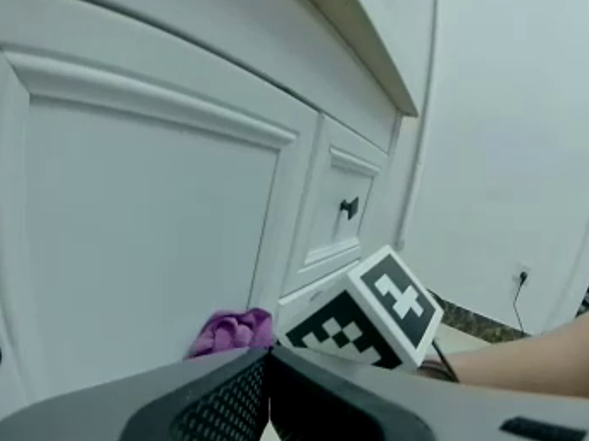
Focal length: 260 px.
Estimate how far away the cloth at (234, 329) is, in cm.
24.6
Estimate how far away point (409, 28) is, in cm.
113.9
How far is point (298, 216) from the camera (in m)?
0.281
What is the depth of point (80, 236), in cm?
12.4
